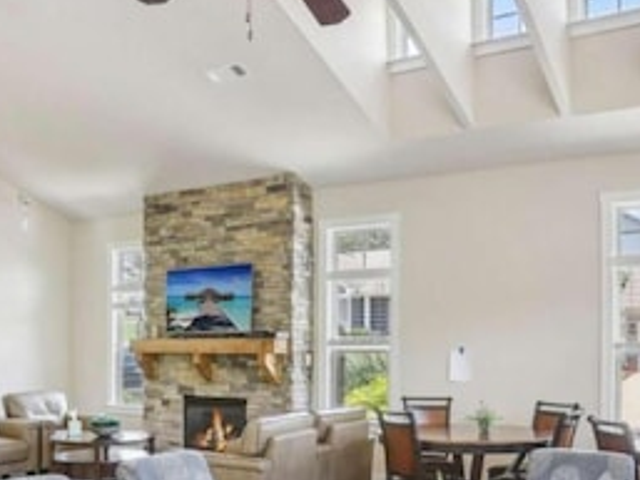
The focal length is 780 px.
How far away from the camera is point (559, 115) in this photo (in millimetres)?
6214

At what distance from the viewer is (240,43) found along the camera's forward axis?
6295 mm

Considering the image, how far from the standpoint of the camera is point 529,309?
6919mm

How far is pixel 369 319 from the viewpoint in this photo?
7928 mm

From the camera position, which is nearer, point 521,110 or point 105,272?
point 521,110

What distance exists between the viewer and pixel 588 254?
22.0ft

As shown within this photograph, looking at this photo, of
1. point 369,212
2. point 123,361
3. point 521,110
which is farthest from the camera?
point 123,361

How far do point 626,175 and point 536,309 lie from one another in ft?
4.40

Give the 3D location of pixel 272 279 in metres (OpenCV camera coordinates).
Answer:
(-0.48, 0.44, 8.05)

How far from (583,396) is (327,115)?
10.8 ft

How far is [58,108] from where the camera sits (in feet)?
25.4

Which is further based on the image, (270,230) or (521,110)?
(270,230)

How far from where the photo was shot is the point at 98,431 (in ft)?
23.0

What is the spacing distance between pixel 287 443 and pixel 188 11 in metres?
3.31

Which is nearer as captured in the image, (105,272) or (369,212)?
(369,212)

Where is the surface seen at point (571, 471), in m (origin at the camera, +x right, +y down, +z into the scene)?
(1.30, 1.19, 3.85)

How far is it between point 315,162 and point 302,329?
5.50ft

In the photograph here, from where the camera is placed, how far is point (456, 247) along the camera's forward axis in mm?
7354

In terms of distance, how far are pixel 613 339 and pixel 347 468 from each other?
8.31ft

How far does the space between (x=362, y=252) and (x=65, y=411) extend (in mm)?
3953

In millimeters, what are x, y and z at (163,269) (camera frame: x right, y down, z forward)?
(-1800, 379, 8998)

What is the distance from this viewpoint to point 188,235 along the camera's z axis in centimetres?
883

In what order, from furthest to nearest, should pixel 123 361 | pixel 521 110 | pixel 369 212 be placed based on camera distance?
pixel 123 361
pixel 369 212
pixel 521 110
